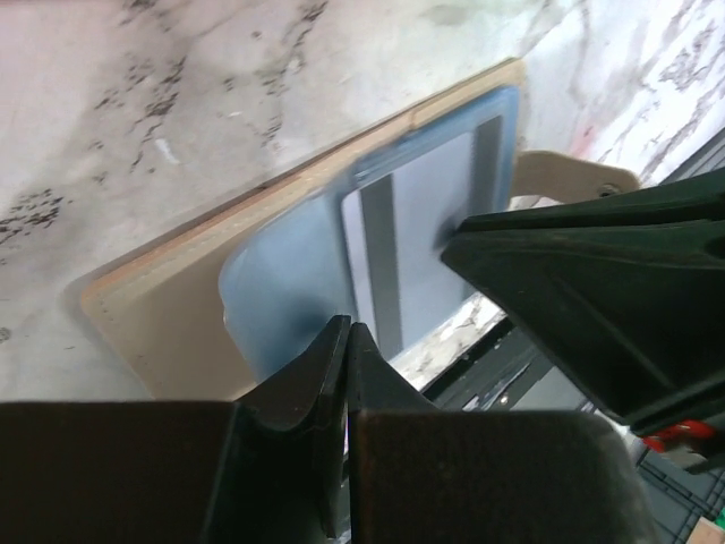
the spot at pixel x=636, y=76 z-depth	0.240 m
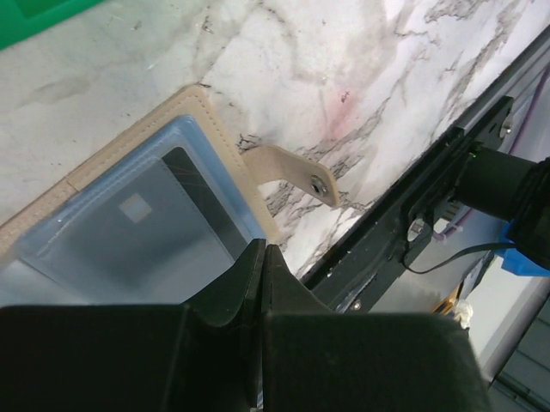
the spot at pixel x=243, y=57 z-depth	0.138 m
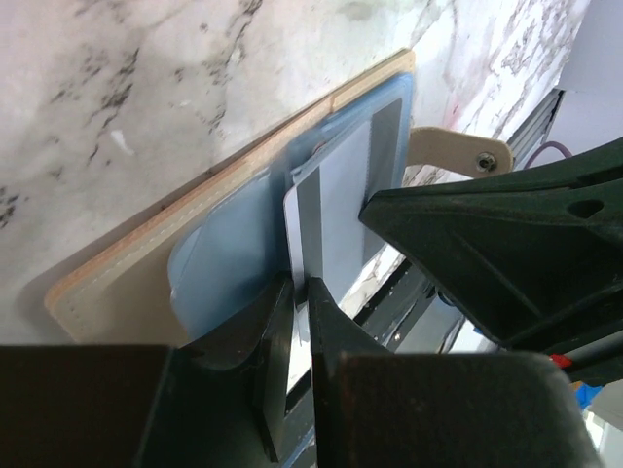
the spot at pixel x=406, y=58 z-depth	0.159 m
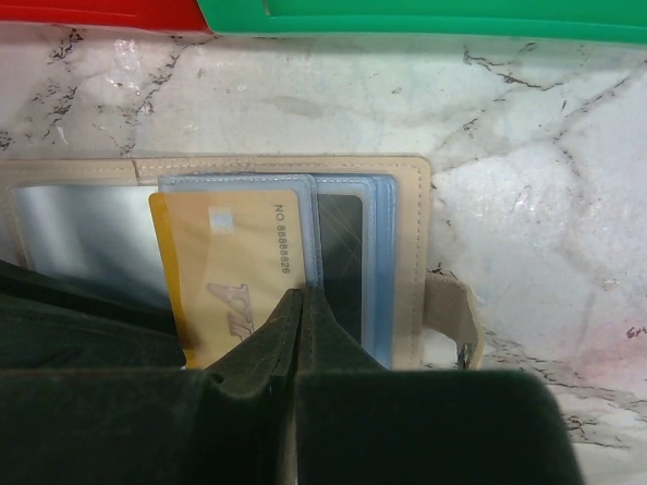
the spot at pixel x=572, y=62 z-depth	0.123 m
